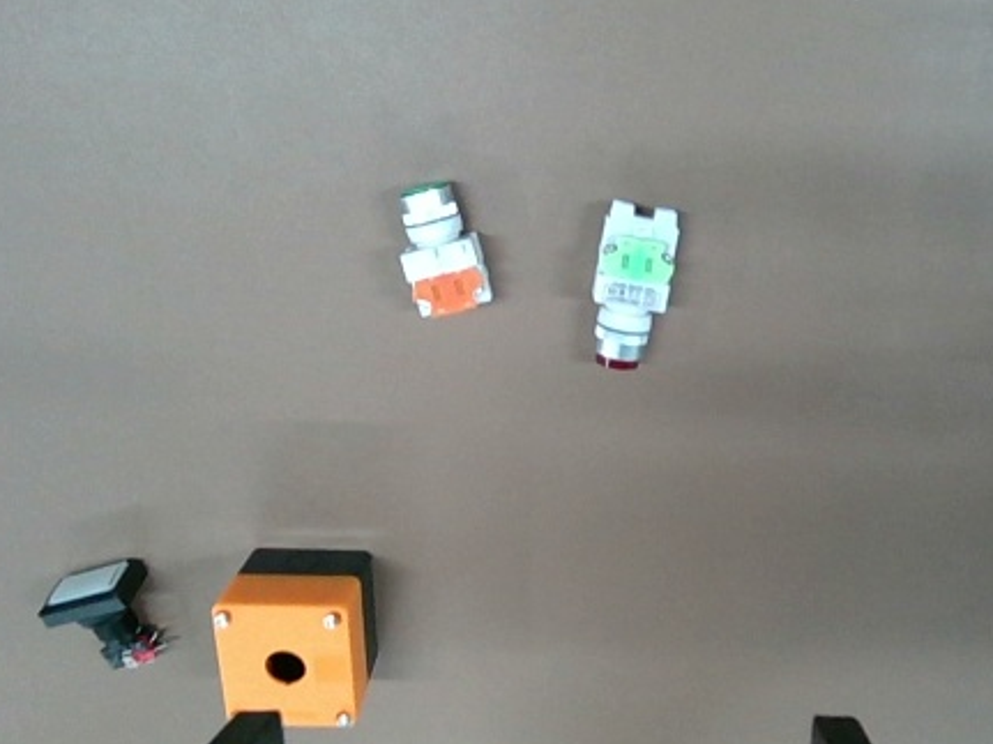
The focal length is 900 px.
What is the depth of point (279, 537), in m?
0.518
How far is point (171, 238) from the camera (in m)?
0.456
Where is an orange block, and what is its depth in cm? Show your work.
Position in the image: (298, 613)
Endpoints: (294, 551), (294, 724)
Span in pixels = 724 - 551 = 173 px
Real span ≈ 9.5 cm
Depth = focal length × real span / span in pixels = 900 × 9.5 / 173 = 49.4 cm
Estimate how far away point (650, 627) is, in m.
0.549
